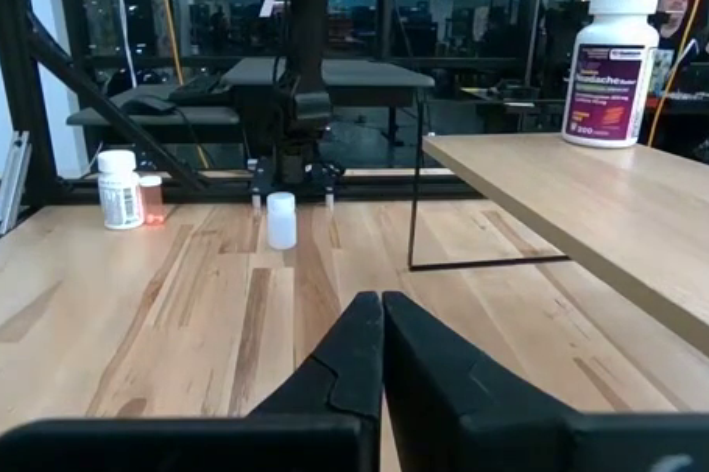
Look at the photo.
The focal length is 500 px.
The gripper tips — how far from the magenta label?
Close to 41 cm.
